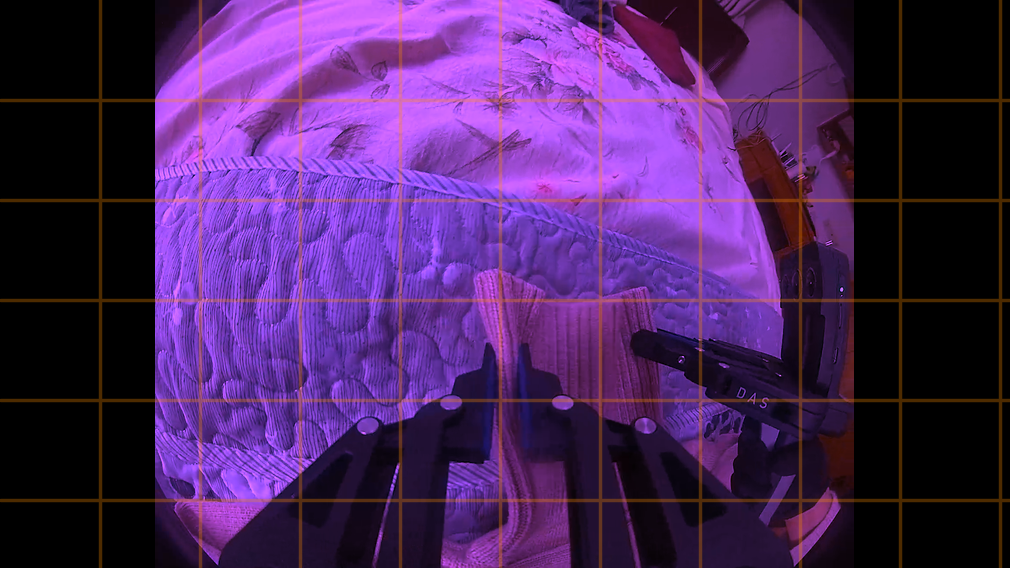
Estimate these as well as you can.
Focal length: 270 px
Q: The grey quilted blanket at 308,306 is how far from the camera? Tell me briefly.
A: 86 mm, roughly.
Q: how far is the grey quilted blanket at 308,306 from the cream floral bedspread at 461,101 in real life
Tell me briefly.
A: Looks like 174 mm.
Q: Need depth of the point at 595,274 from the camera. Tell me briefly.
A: 184 mm or so.
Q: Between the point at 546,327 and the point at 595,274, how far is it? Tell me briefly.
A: Around 63 mm, point to point.
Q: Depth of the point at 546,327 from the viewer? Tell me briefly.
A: Around 148 mm.
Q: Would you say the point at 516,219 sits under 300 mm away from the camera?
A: yes
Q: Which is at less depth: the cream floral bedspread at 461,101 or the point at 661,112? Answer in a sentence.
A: The closer one is the cream floral bedspread at 461,101.
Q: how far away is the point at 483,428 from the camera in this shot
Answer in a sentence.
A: I'd estimate 70 mm.
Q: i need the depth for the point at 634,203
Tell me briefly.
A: Roughly 192 mm.
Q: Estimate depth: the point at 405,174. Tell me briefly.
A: Roughly 117 mm from the viewpoint.
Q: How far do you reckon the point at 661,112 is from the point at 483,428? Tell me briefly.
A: roughly 513 mm
